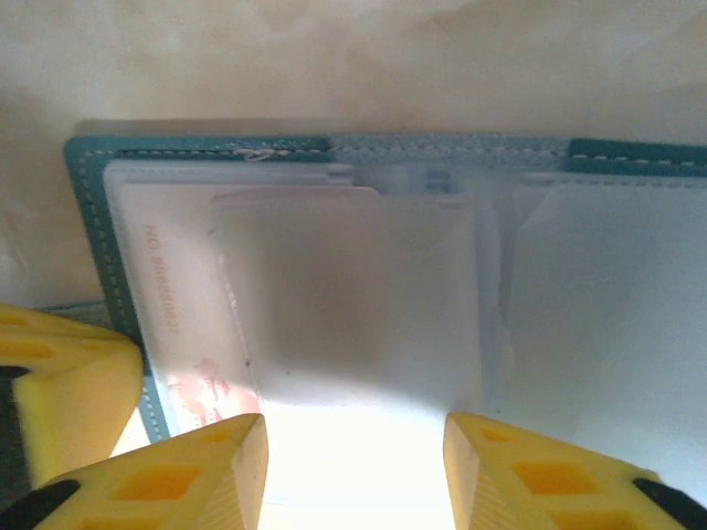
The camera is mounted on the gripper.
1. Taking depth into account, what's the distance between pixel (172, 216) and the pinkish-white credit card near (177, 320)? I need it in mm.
roughly 25 mm
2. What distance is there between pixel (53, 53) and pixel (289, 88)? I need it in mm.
roughly 49 mm
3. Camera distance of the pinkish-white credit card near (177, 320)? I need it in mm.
roughly 101 mm
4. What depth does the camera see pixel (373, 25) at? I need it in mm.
roughly 76 mm
